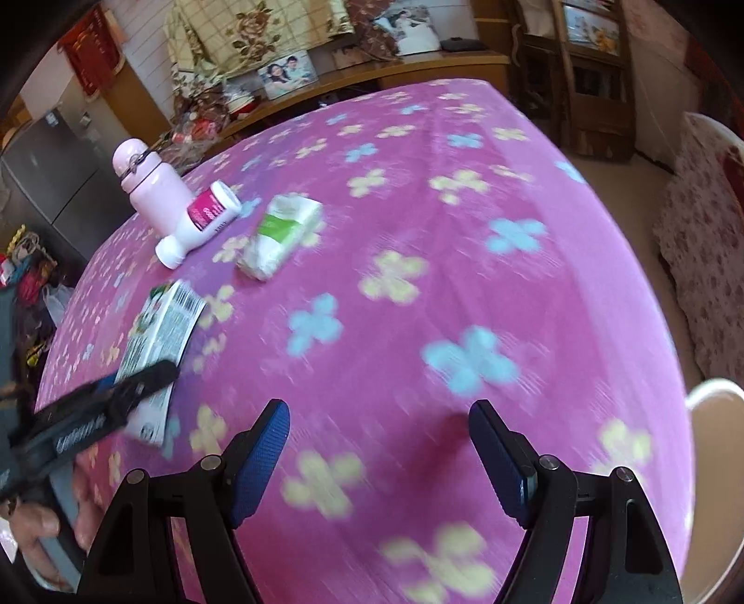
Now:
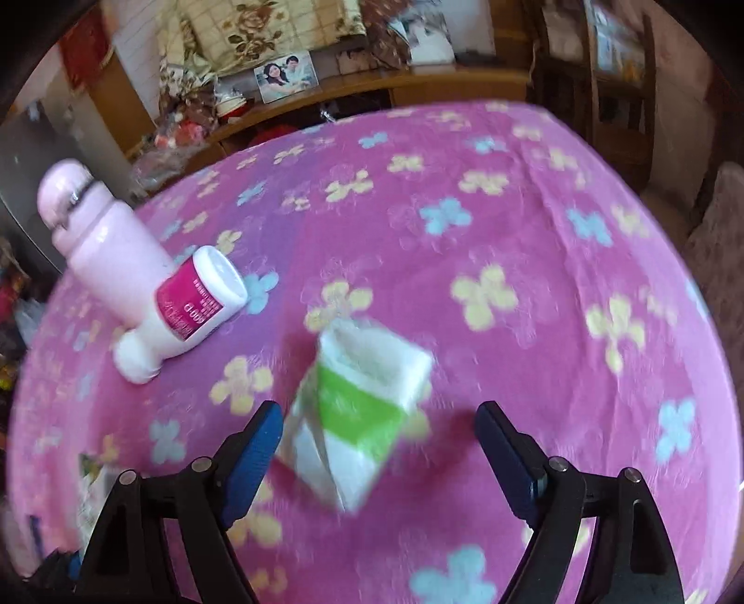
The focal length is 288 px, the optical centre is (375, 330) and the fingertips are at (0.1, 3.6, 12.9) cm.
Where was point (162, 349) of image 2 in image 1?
[188, 242]
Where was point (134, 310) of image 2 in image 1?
[171, 224]
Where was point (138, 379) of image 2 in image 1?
[172, 264]
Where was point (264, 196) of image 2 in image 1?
[259, 163]
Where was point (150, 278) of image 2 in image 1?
[182, 203]
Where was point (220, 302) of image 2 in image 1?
[225, 206]
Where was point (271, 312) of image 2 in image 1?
[254, 216]
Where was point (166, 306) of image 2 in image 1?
[193, 211]
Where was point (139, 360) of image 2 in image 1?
[173, 251]
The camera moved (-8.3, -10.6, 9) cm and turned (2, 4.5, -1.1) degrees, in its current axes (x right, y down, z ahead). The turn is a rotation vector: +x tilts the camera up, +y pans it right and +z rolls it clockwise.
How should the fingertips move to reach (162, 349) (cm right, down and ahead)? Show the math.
In image 1: (188, 242)
Lens distortion: too large to triangulate
Estimated depth ≈ 15.1 cm
Right of the camera ≈ -13.9 cm
Down from the camera ≈ 1.2 cm
Offset = (right, down, depth) - fingertips = (-13.9, 1.2, 15.1) - (0.1, 3.6, 12.9) = (-14.0, -2.4, 2.2) cm
Between the fingers? no
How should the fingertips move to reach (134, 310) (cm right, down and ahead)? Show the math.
In image 1: (171, 224)
Lens distortion: too large to triangulate
Estimated depth ≈ 15.4 cm
Right of the camera ≈ -17.5 cm
Down from the camera ≈ -1.4 cm
Offset = (right, down, depth) - fingertips = (-17.5, -1.4, 15.4) - (0.1, 3.6, 12.9) = (-17.6, -5.0, 2.5) cm
Between the fingers? no
